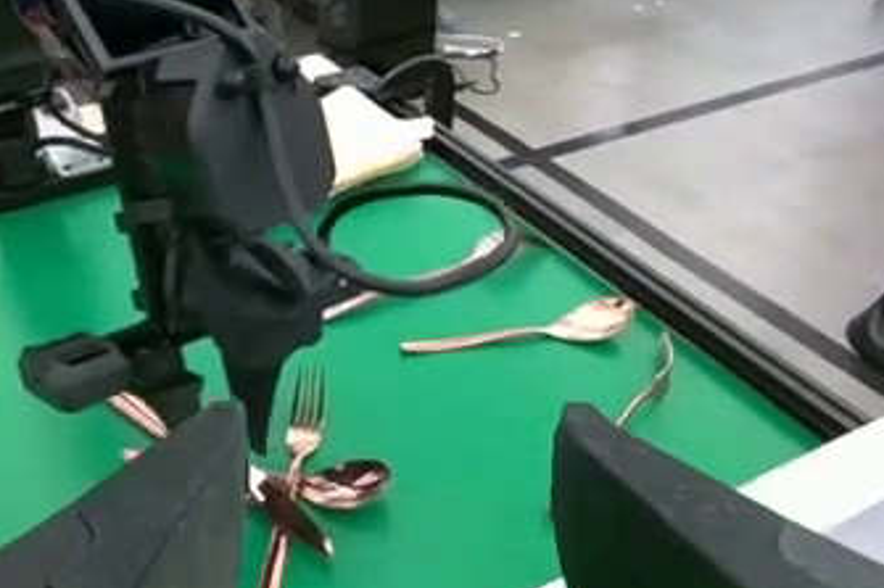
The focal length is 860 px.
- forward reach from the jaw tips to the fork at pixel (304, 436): 356 millimetres
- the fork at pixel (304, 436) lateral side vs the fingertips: Left
